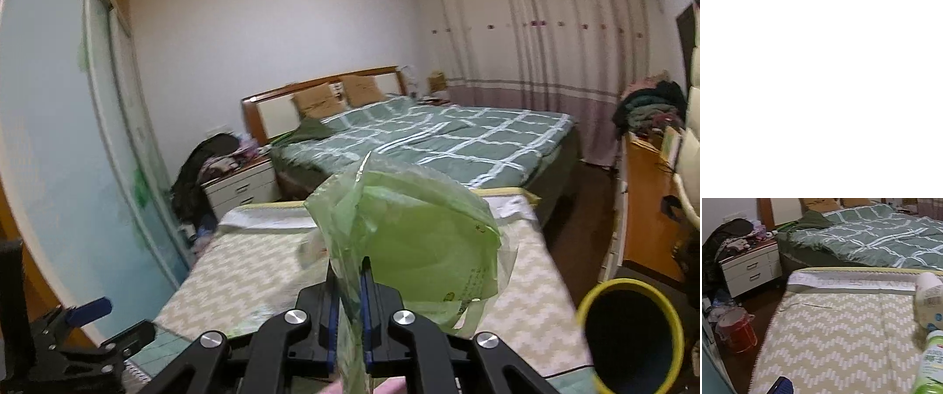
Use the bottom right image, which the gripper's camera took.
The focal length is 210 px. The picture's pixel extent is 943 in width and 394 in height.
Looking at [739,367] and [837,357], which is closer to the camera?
[837,357]

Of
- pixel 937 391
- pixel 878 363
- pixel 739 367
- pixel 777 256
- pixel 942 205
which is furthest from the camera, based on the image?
pixel 942 205

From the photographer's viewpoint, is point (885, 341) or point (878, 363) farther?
point (885, 341)

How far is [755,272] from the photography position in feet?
6.403

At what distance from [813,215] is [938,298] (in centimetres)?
195.1

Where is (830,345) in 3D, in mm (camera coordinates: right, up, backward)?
(11, -77, -324)

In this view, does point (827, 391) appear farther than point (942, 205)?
No

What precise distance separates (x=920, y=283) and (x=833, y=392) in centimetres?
27.1

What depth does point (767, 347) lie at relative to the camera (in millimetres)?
347

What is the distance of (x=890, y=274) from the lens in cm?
47.5

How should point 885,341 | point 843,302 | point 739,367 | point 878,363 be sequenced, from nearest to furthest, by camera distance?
point 878,363 < point 885,341 < point 843,302 < point 739,367

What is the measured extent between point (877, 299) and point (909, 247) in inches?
38.57

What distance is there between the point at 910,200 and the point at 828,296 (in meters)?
3.508

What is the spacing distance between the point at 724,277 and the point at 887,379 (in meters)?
1.845

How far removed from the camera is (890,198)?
3.104 meters

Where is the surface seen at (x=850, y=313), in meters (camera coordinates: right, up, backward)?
(0.053, -0.032, -0.393)

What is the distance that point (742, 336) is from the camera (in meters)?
1.364

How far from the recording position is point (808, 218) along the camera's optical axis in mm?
2028

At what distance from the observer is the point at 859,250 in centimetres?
124.5

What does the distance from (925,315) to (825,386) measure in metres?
0.184

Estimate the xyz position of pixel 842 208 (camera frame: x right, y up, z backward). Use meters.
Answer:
(0.195, 1.059, -2.394)

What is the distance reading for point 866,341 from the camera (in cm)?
32.0

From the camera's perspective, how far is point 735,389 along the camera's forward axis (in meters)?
1.144
